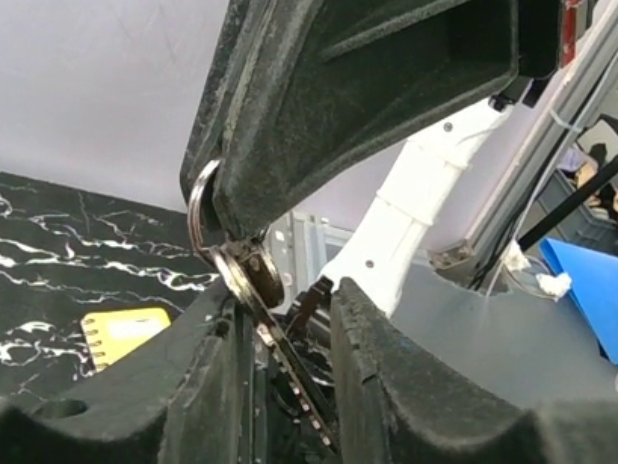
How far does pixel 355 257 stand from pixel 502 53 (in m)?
0.377

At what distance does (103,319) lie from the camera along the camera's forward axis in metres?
0.609

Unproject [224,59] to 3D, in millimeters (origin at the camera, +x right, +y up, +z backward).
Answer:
(-16, 32, -121)

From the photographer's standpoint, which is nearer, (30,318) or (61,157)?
(30,318)

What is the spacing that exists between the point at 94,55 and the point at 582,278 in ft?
2.350

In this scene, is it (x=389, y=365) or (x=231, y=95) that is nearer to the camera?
(x=389, y=365)

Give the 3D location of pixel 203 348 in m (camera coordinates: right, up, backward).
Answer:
(-0.016, -0.017, -0.097)

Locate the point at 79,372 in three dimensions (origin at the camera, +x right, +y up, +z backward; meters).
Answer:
(-0.200, -0.122, -0.568)

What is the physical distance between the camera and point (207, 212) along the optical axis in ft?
0.389

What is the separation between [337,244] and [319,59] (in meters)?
0.728

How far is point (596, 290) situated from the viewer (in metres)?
0.932

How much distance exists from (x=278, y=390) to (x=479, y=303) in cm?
34.9

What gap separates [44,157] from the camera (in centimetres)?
75.2

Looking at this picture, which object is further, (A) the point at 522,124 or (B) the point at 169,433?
(A) the point at 522,124

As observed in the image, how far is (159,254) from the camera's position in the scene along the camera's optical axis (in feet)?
2.351

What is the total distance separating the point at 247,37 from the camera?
11.8cm

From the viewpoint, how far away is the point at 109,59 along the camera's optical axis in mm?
688

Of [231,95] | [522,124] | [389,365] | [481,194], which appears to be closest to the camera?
[389,365]

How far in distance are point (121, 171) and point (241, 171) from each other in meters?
0.693

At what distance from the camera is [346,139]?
134mm

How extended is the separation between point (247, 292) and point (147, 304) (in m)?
0.554

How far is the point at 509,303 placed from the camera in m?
0.874

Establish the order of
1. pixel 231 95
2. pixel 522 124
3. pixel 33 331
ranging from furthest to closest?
pixel 522 124, pixel 33 331, pixel 231 95
